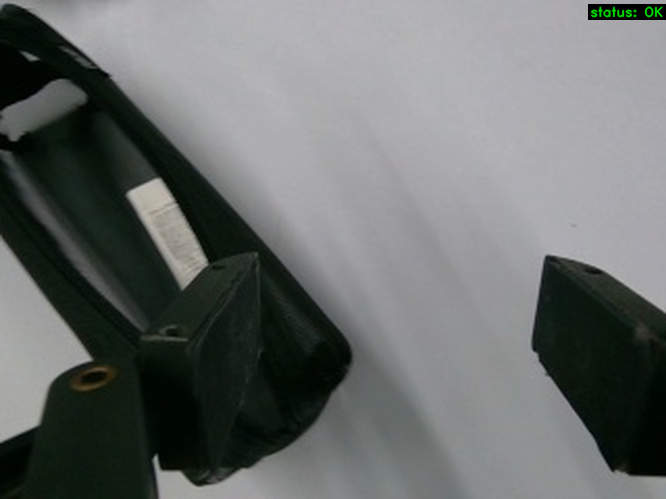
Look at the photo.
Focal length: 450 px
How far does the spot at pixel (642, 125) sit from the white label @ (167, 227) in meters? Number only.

0.253

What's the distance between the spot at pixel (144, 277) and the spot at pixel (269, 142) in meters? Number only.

0.090

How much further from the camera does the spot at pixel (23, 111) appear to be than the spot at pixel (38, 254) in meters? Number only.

0.086

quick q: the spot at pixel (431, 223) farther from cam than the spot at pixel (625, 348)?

Yes

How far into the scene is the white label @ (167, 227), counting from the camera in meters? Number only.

0.221

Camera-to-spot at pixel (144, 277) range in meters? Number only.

0.213

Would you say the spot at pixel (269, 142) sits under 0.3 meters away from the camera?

Yes

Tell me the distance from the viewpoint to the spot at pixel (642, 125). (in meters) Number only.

0.235

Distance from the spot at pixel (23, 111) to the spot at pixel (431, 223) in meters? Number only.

0.216

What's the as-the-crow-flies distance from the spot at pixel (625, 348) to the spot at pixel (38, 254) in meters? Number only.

0.166

